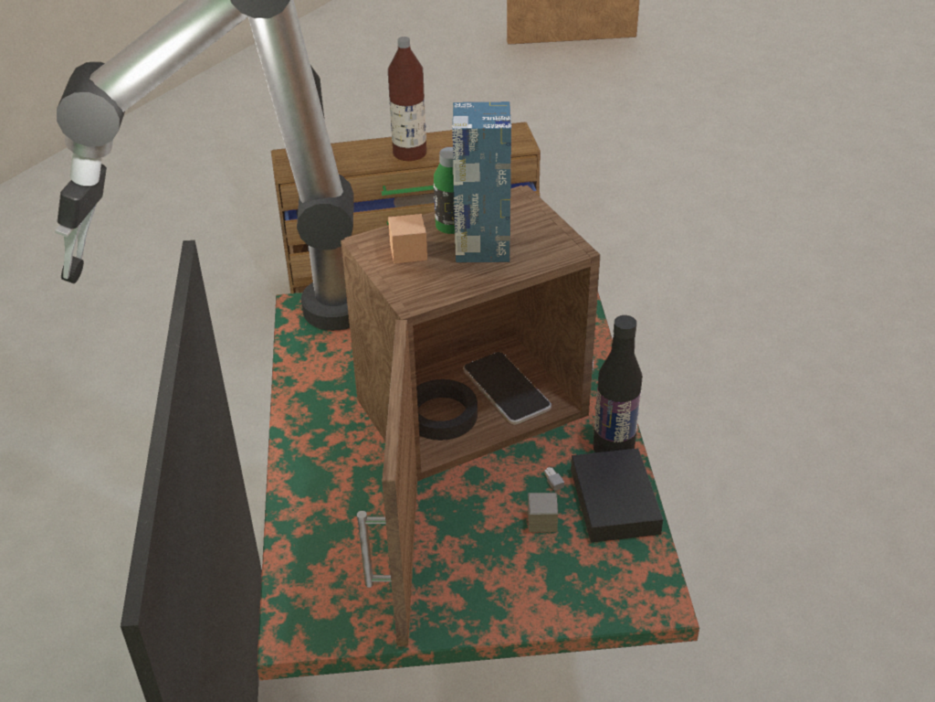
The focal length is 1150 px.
| the cap at (74, 271) camera range | 1.81 m |
| measured distance the spot at pixel (297, 54) to the bottle at (618, 391) | 0.64 m |
| estimated depth of the plug at (554, 479) | 1.60 m |
| the bottle at (618, 391) camera range | 1.56 m |
| measured depth of the block at (542, 512) | 1.52 m |
